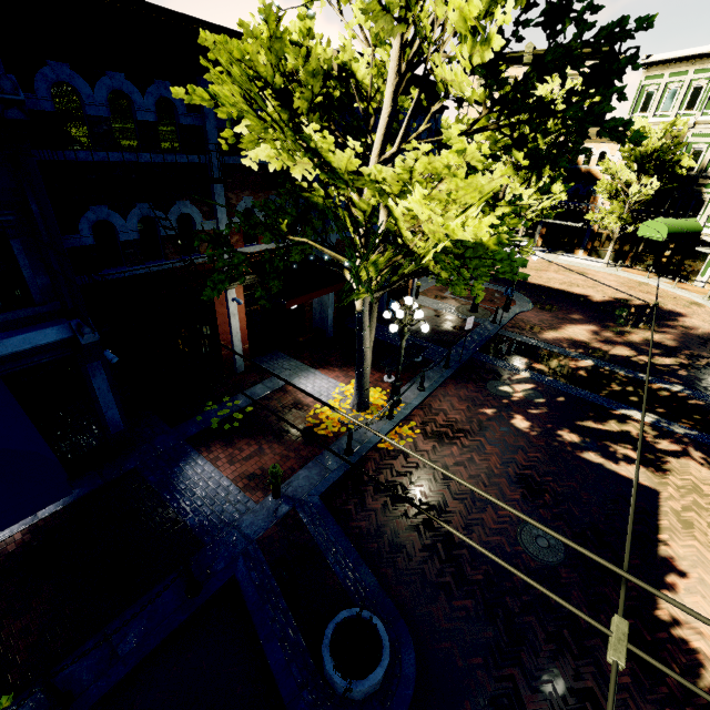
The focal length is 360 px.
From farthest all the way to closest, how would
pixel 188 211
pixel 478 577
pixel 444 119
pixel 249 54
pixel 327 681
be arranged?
pixel 444 119 > pixel 188 211 > pixel 478 577 > pixel 249 54 > pixel 327 681

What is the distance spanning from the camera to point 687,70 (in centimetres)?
2492

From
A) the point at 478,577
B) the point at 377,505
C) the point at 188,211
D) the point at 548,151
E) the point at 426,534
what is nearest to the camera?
the point at 478,577

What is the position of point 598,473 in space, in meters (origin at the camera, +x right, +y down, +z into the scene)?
(6.67, 3.23, 9.72)

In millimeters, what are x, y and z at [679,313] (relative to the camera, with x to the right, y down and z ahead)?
(19295, -2474, 21109)

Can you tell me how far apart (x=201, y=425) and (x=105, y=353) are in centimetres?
327

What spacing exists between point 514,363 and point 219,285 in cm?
1237

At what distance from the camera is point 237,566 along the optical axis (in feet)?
22.5

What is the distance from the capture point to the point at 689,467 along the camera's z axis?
10.1 meters

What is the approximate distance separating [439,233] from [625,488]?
8730mm

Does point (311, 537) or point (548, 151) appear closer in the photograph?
point (311, 537)

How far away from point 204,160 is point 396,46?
5.63 metres

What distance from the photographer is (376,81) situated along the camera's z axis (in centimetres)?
727

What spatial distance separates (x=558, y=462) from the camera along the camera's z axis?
999cm

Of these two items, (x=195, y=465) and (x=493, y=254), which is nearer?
(x=493, y=254)

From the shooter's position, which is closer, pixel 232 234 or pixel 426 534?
pixel 426 534

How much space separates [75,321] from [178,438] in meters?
3.95

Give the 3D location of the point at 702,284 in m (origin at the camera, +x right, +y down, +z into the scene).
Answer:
(25.00, -5.06, 25.52)

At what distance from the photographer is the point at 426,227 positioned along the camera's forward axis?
5.73 meters

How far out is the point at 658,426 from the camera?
11.6 m

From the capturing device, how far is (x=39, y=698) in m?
5.12

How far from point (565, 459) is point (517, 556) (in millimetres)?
3801

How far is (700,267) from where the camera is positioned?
2570cm
